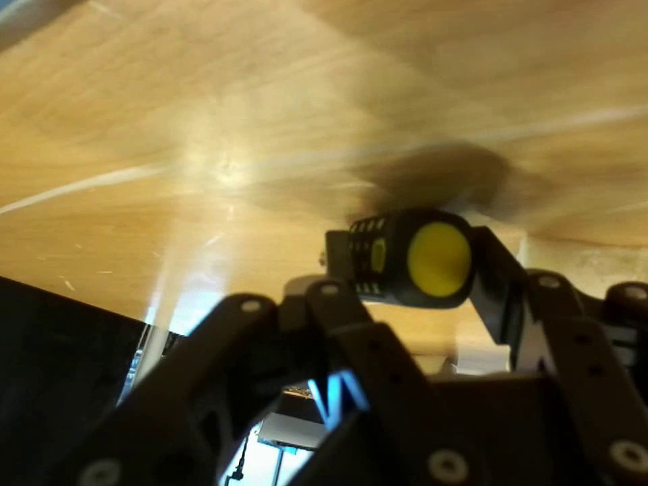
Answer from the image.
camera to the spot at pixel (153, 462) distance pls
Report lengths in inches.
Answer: 3.0 inches, roughly.
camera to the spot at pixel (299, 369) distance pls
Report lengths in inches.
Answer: 4.7 inches, roughly.
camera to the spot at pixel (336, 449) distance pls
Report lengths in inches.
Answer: 3.1 inches, roughly.
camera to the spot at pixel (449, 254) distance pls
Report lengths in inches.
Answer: 5.9 inches, roughly.
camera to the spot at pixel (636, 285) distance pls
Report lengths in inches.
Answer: 4.8 inches, roughly.
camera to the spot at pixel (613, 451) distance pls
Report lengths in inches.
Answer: 2.6 inches, roughly.
